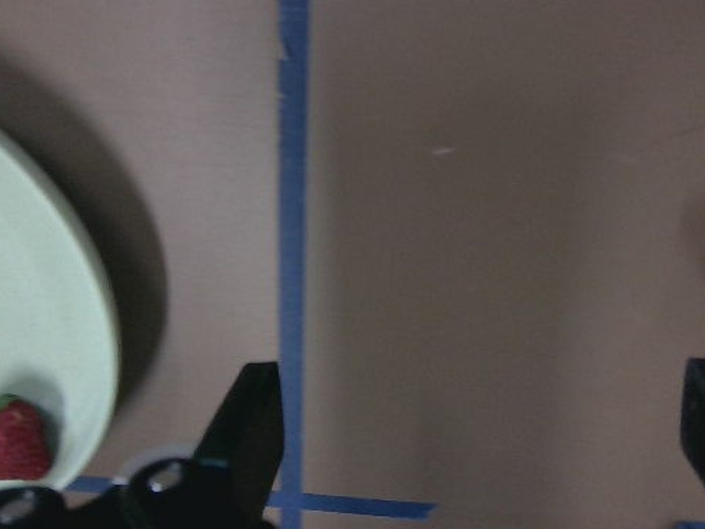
What's the approach-axis offset to the red strawberry at 6,446 from the fingertips? 70 millimetres
Is the red strawberry at 6,446 leftward or rightward of the gripper? left
